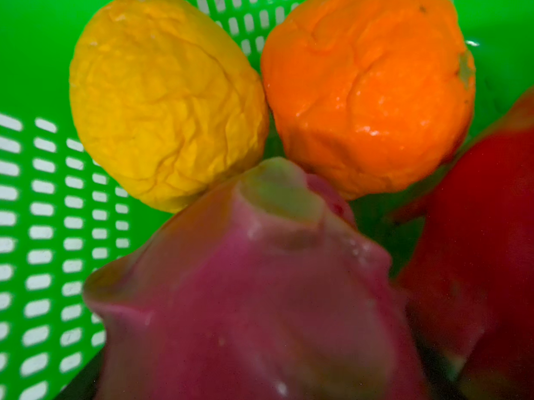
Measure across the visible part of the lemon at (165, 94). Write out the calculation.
Physical size ~ 5.7 cm
Edges: (83, 145), (239, 49)
Apparent size = sqrt((239 - 83)**2 + (145 - 49)**2) = 183 px
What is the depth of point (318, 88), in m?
0.09
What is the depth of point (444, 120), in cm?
7.9
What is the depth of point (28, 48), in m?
0.10
